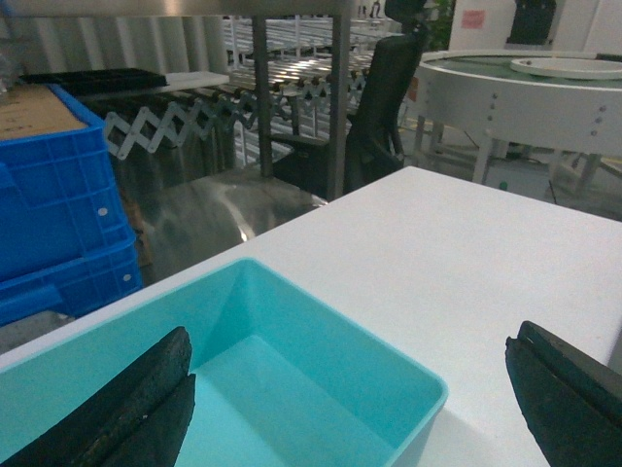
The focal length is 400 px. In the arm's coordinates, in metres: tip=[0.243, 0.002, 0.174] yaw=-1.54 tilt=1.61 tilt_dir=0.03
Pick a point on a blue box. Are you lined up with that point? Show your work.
Blue box: pixel (321, 322)
Spot straight below the gripper: below the image
Offset right in the image ≈ -0.006 m
Offset up in the image ≈ 0.191 m
Image right, in the arm's axes = (cos(yaw), sin(yaw)) = (cos(-1.54), sin(-1.54)) = (0.031, -1.000)
Image up, in the arm's axes = (-sin(yaw), cos(yaw)) = (1.000, 0.031)
Move = offset right × image right + offset up × image up = -0.006 × (0.031, -1.000) + 0.191 × (1.000, 0.031) = (0.191, 0.012) m
Target = tip + move = (0.243, 0.002) + (0.191, 0.012) = (0.434, 0.014) m
Distance to move = √(0.191² + 0.012²) = 0.191 m
Lined up (within 0.02 m)? 0.191 ≥ 0.02, so no
